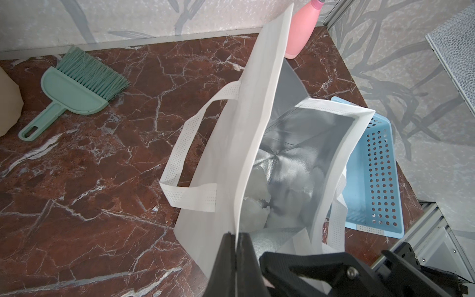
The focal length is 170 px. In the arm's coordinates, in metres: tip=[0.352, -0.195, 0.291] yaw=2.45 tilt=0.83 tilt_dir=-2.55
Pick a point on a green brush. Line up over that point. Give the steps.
Green brush: at (80, 85)
Spot straight below the gripper: (197, 216)
Error right in the image ≈ -0.253 m
Error up in the image ≈ 0.241 m
Image right, in the arm's axes = (cos(yaw), sin(yaw)) = (cos(2.45), sin(2.45)) = (-0.770, 0.638)
Image up, in the arm's axes = (-sin(yaw), cos(yaw)) = (-0.638, -0.770)
Move = error right * image right + error up * image up = -0.253 * (-0.770, 0.638) + 0.241 * (-0.638, -0.770) = (0.041, -0.347) m
New position = tip + move = (0.352, -0.195) + (0.041, -0.347) = (0.393, -0.542) m
Distance to move = sqrt(0.041^2 + (-0.347)^2) = 0.349 m
Lined up to begin with (within 0.02 m)? 0.349 >= 0.02, so no
